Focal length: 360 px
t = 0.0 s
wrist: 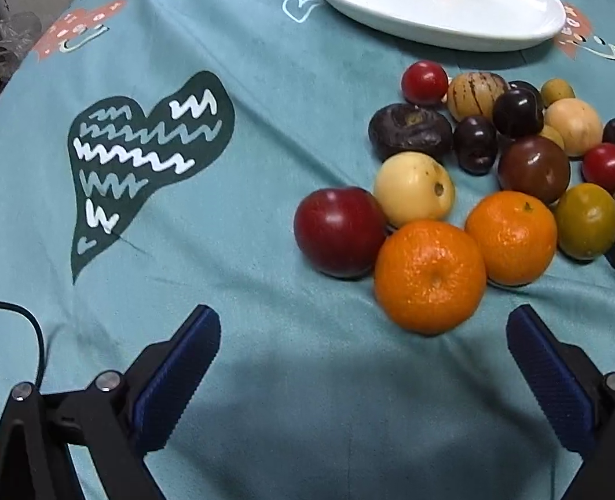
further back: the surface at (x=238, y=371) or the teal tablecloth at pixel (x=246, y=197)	the teal tablecloth at pixel (x=246, y=197)
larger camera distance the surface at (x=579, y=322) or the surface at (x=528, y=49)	the surface at (x=528, y=49)
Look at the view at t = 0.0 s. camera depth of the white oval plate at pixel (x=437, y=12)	25.5 cm
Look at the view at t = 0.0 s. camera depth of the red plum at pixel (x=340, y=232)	14.3 cm
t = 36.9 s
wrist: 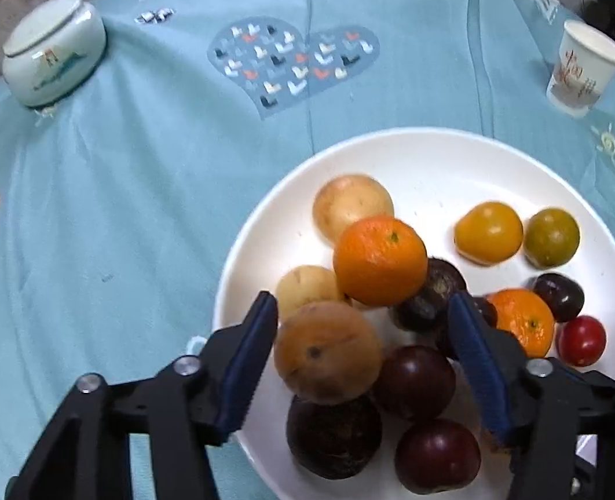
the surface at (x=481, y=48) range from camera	30.9 cm
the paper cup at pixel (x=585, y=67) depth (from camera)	21.4 cm
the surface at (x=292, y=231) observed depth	20.4 cm
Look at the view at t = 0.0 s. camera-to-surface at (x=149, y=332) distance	16.3 cm
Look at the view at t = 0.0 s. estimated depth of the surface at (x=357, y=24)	25.4 cm
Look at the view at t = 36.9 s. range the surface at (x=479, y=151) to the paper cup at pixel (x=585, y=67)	16.0 cm
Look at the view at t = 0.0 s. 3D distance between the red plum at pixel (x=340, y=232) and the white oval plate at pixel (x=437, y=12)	25.7 cm
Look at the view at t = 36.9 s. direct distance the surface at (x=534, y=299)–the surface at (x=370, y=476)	12.6 cm
